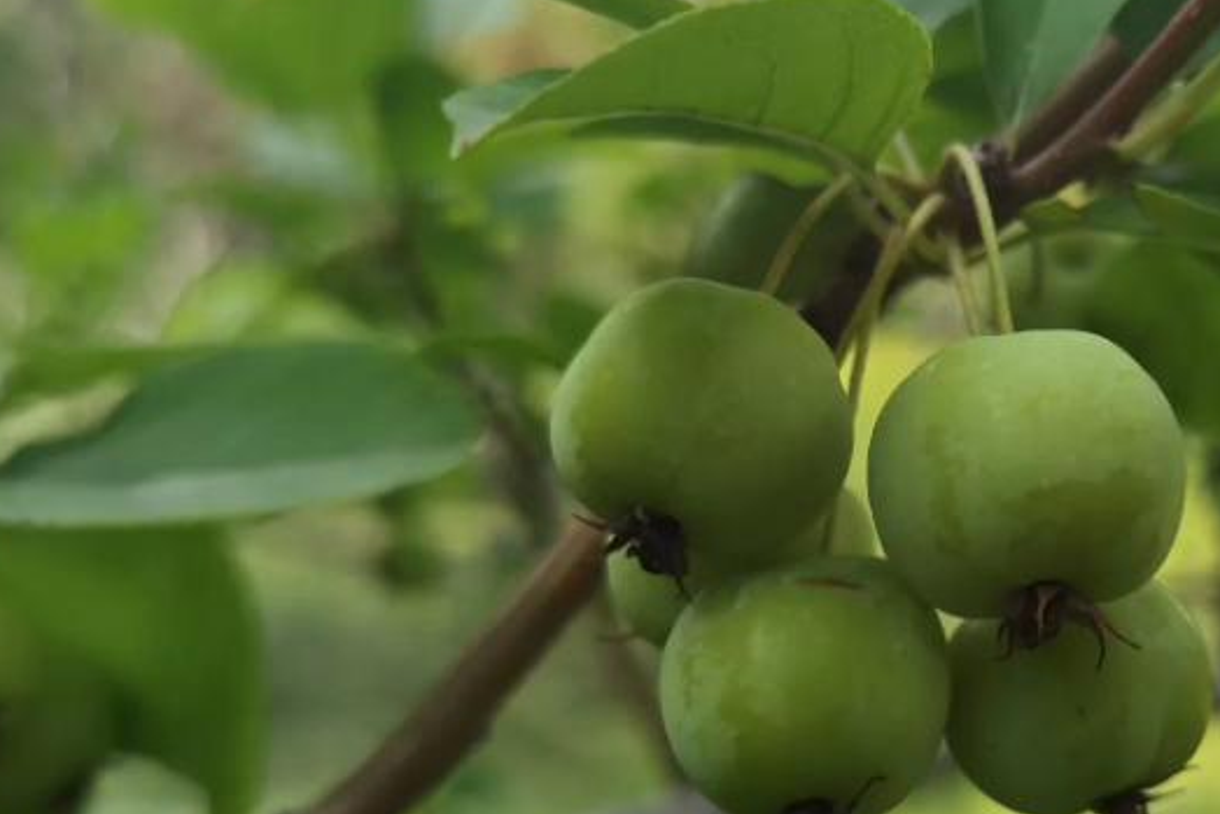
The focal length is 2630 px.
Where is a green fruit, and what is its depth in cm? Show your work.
Position in the image: (1027, 472)
Opposite edges: (871, 495), (1186, 448)
Apparent span = √((1186 − 871)² + (495 − 448)²) = 318 px
Actual span ≈ 2.4 cm
Distance from the camera = focal length × actual span / apparent span = 2630 × 2.4 / 318 = 19.8 cm
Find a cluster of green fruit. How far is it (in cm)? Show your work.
Position in the image: (854, 623)
Opposite edges: (551, 413), (1209, 707)
Apparent span = √((1209 − 551)² + (707 − 413)²) = 721 px
Actual span ≈ 5.6 cm
Distance from the camera = focal length × actual span / apparent span = 2630 × 5.6 / 721 = 20.4 cm
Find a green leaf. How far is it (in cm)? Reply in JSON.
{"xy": [236, 441], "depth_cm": 24.3}
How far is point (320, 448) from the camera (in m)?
0.242
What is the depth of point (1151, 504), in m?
0.198
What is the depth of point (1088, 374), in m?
0.196
